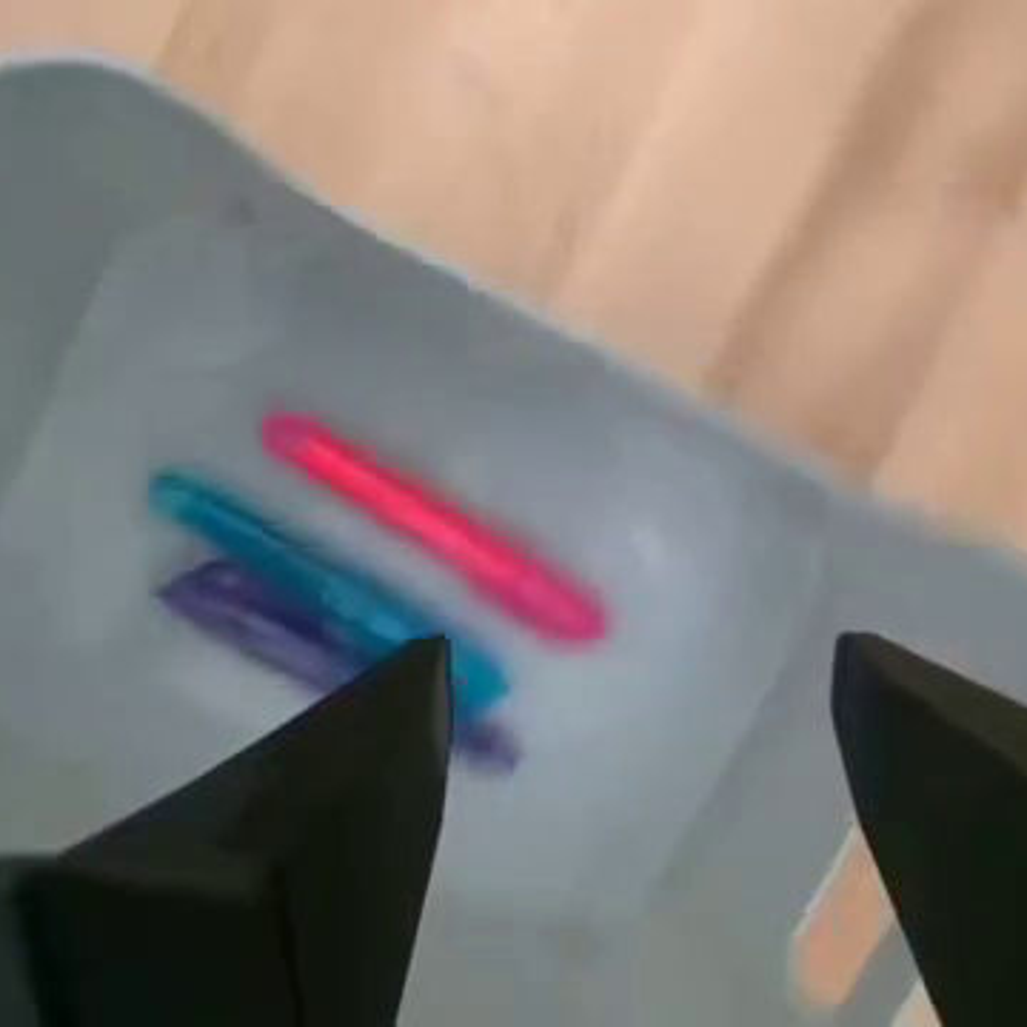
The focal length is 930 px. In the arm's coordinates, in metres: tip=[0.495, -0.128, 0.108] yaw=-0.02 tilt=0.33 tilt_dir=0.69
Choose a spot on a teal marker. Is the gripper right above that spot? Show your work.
Teal marker: at (289, 560)
Spot straight below the gripper: (499, 550)
Error right in the image ≈ -0.044 m
Error up in the image ≈ 0.000 m
Image right, in the arm's axes = (cos(yaw), sin(yaw)) = (cos(-0.02), sin(-0.02)) = (1.000, -0.020)
Image up, in the arm's axes = (-sin(yaw), cos(yaw)) = (0.020, 1.000)
Move = error right × image right + error up × image up = -0.044 × (1.000, -0.020) + 0.000 × (0.020, 1.000) = (-0.044, 0.001) m
New position = tip + move = (0.495, -0.128) + (-0.044, 0.001) = (0.451, -0.127) m
Length of the move = √((-0.044)² + 0.001²) = 0.044 m
Lined up (within 0.02 m)? 0.044 ≥ 0.02, so no
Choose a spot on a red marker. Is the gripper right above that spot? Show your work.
Red marker: at (432, 529)
Spot straight below the gripper: (499, 550)
Error right in the image ≈ -0.014 m
Error up in the image ≈ 0.006 m
Image right, in the arm's axes = (cos(yaw), sin(yaw)) = (cos(-0.02), sin(-0.02)) = (1.000, -0.020)
Image up, in the arm's axes = (-sin(yaw), cos(yaw)) = (0.020, 1.000)
Move = error right × image right + error up × image up = -0.014 × (1.000, -0.020) + 0.006 × (0.020, 1.000) = (-0.014, 0.006) m
New position = tip + move = (0.495, -0.128) + (-0.014, 0.006) = (0.481, -0.122) m
Length of the move = √((-0.014)² + 0.006²) = 0.015 m
Lined up (within 0.02 m)? 0.015 < 0.02, so yes
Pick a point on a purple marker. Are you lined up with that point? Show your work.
Purple marker: at (280, 629)
Spot straight below the gripper: (499, 550)
Error right in the image ≈ -0.047 m
Error up in the image ≈ -0.015 m
Image right, in the arm's axes = (cos(yaw), sin(yaw)) = (cos(-0.02), sin(-0.02)) = (1.000, -0.020)
Image up, in the arm's axes = (-sin(yaw), cos(yaw)) = (0.020, 1.000)
Move = error right × image right + error up × image up = -0.047 × (1.000, -0.020) + (-0.015) × (0.020, 1.000) = (-0.047, -0.014) m
New position = tip + move = (0.495, -0.128) + (-0.047, -0.014) = (0.448, -0.142) m
Length of the move = √((-0.047)² + (-0.014)²) = 0.049 m
Lined up (within 0.02 m)? 0.049 ≥ 0.02, so no
